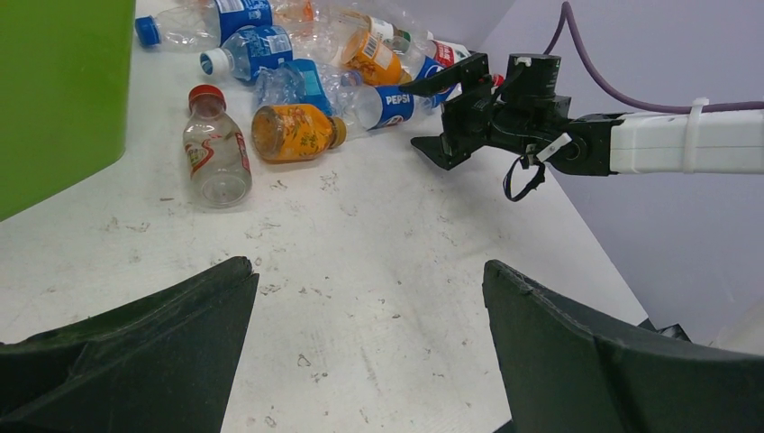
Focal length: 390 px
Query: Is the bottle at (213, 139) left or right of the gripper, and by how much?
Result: Should be 168 millimeters to the left.
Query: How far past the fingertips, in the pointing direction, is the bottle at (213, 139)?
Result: Still 235 millimeters.
